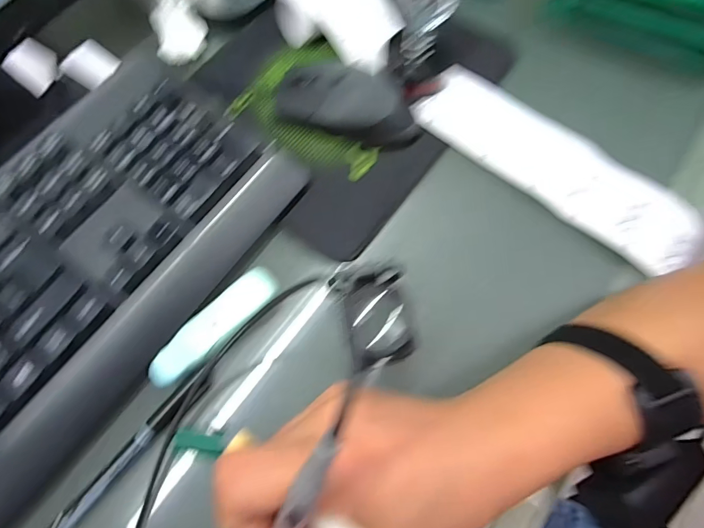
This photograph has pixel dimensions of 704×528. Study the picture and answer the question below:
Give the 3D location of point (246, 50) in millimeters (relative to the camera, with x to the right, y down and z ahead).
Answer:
(-96, -193, 358)

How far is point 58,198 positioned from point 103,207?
2.8 cm

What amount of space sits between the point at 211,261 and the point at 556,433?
0.223 meters

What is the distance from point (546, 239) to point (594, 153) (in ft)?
0.243

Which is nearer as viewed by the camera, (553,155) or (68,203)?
(68,203)

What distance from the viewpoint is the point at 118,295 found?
9.34 inches

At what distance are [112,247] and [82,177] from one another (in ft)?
0.183

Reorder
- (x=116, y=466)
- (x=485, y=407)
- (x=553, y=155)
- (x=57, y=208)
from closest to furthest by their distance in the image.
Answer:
(x=485, y=407), (x=116, y=466), (x=57, y=208), (x=553, y=155)

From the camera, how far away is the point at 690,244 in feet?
0.927

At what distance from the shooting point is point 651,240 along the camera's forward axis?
0.276 metres

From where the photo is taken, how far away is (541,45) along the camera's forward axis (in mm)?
363

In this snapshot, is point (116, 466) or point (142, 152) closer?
point (116, 466)

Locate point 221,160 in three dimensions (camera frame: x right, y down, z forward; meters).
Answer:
(-0.089, -0.071, 0.267)

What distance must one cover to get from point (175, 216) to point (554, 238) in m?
0.263

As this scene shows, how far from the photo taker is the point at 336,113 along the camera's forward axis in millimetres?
292

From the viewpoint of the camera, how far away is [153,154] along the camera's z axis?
0.264 m

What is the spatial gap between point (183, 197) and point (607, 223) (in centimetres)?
28.9

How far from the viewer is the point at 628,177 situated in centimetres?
29.4

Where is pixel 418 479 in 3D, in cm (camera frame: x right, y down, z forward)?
(2.5, 8.1, 15.0)

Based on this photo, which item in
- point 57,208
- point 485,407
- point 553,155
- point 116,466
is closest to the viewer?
point 485,407

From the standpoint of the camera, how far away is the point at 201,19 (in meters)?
0.339

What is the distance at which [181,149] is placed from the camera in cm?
26.7

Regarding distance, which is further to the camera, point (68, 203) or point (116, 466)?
point (68, 203)
